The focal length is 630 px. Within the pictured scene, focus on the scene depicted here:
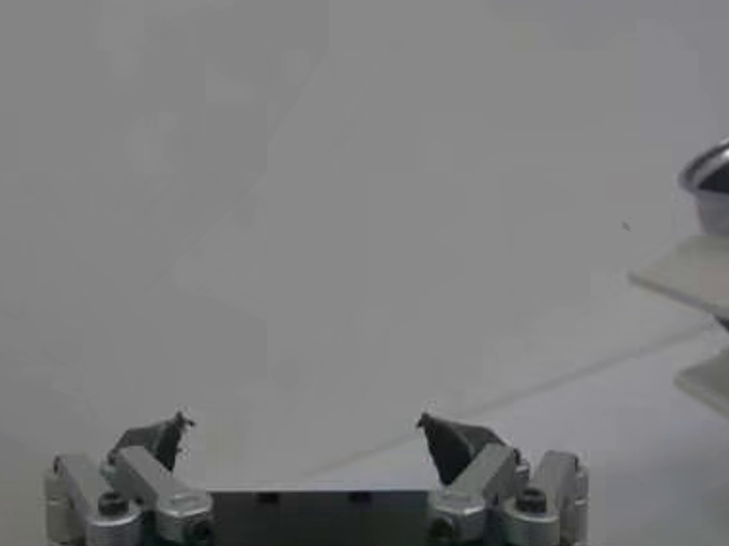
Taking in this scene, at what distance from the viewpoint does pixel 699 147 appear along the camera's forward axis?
2.135ft

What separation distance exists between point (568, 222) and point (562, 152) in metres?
0.07

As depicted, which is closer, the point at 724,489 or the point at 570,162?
the point at 724,489

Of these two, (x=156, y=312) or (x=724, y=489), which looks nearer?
(x=724, y=489)

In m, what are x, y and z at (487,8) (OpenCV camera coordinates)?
(0.108, -0.237, 0.592)

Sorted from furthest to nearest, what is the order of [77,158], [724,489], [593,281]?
[593,281] → [77,158] → [724,489]

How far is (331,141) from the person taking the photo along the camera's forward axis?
1.924 ft

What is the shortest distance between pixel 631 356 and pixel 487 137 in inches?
10.35

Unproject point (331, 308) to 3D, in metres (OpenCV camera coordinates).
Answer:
(-0.034, 0.034, 0.615)

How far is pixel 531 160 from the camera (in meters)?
0.62

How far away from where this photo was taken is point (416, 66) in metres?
0.59

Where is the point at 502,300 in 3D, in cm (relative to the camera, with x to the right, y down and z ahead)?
(13.2, 2.7, 64.3)

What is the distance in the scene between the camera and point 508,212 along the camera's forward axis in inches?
24.71

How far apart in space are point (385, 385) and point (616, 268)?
0.825ft

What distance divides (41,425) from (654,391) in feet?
1.89

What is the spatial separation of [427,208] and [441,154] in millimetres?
51

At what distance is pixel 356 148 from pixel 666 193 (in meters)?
0.30

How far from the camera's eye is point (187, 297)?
588 millimetres

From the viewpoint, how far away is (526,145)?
0.62 m

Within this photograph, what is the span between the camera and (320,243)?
602mm

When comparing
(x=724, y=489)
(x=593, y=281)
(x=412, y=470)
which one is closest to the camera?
(x=724, y=489)

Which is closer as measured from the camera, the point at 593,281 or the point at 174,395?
the point at 174,395

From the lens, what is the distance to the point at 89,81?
0.54 metres
